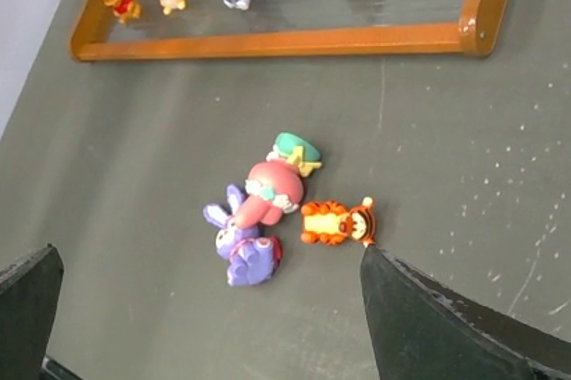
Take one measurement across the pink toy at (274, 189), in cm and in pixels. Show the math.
Actual span ≈ 6.9 cm
Edges: (255, 224), (301, 140)
Apparent span = √((301 − 255)² + (224 − 140)²) = 96 px
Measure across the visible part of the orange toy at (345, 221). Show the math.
Actual span ≈ 4.8 cm
Edges: (302, 221), (375, 221)
Apparent span = 375 − 302 = 73 px
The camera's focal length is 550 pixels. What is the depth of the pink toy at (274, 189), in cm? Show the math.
Depth = focal length × actual span ÷ apparent span = 550 × 6.9 ÷ 96 = 39.5 cm
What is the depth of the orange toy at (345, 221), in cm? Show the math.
Depth = focal length × actual span ÷ apparent span = 550 × 4.8 ÷ 73 = 36.2 cm
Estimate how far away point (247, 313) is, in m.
0.41
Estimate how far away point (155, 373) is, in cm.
44.5
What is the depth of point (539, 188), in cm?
31.3
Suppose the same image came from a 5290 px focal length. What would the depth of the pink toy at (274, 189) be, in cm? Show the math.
Depth = focal length × actual span ÷ apparent span = 5290 × 6.9 ÷ 96 = 380.2 cm
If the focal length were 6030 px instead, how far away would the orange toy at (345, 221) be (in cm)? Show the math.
Depth = focal length × actual span ÷ apparent span = 6030 × 4.8 ÷ 73 = 396.5 cm
